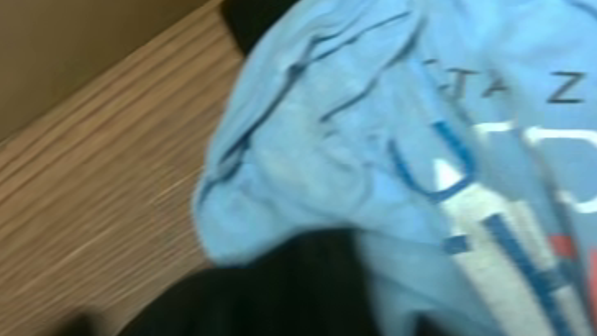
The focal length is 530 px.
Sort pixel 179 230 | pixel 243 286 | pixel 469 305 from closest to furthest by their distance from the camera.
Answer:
pixel 469 305, pixel 243 286, pixel 179 230

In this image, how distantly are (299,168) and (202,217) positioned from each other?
50 millimetres

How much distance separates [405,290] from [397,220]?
26mm

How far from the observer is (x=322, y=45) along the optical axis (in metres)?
0.234

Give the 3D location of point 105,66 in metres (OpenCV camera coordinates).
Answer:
(-0.108, -0.057, 0.287)

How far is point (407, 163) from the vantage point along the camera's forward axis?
211 millimetres

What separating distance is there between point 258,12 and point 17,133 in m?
0.148

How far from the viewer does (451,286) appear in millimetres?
200

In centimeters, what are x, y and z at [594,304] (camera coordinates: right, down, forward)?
(8.8, 4.1, 16.9)

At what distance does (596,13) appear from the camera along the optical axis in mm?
214

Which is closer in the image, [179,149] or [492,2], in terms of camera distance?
[492,2]

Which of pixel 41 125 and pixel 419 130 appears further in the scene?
pixel 41 125

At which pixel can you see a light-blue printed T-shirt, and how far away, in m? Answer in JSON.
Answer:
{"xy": [551, 95], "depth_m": 0.200}

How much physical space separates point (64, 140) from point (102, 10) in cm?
7.2

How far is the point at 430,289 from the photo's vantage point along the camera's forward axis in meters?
0.203

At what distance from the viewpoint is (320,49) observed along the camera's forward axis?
23.4 cm

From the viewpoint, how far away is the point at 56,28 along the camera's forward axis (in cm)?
26.4

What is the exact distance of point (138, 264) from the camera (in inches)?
9.52
